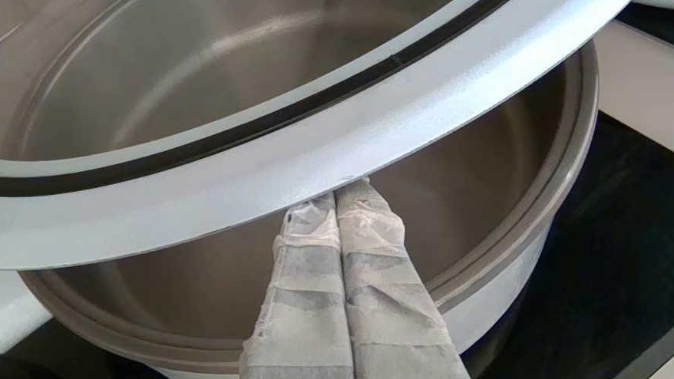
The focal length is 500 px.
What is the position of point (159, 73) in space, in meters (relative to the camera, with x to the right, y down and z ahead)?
(-0.141, -0.092, 0.390)

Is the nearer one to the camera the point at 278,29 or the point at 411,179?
the point at 411,179

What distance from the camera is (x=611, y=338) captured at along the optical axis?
10.92 inches

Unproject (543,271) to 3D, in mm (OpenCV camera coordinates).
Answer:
(122, 50, 305)

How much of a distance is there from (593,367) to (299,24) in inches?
12.31

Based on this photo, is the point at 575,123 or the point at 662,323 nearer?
the point at 575,123

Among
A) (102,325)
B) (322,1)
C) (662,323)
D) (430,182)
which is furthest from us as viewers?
(322,1)

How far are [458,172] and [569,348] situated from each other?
0.119m

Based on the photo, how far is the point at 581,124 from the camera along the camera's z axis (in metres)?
0.218

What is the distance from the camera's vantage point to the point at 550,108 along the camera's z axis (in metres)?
0.255

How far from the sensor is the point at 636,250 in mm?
305

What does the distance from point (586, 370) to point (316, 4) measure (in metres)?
0.309

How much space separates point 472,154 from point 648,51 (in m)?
0.181

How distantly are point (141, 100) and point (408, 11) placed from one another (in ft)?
0.685

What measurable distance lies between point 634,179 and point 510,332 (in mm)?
134

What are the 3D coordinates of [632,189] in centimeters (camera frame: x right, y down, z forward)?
(18.4, 0.0, 33.0)

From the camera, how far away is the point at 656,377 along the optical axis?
0.862ft

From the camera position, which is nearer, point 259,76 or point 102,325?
point 102,325

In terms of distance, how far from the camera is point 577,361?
27.2 cm

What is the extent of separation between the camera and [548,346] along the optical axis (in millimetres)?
279

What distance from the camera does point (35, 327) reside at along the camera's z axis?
0.252m

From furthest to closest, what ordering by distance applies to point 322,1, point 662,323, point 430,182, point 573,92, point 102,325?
1. point 322,1
2. point 430,182
3. point 662,323
4. point 573,92
5. point 102,325

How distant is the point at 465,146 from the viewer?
327 millimetres
